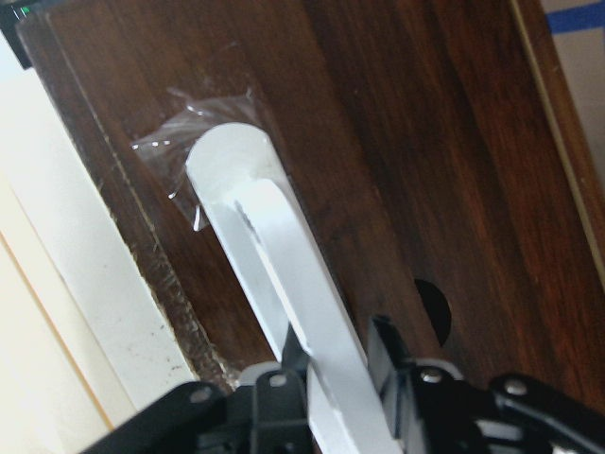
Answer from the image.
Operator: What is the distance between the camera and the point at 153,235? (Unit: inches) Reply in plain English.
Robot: 6.7 inches, roughly.
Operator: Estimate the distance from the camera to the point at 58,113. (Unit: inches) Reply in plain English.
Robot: 6.4 inches.
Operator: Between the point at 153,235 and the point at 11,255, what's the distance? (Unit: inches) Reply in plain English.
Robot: Roughly 2.1 inches.
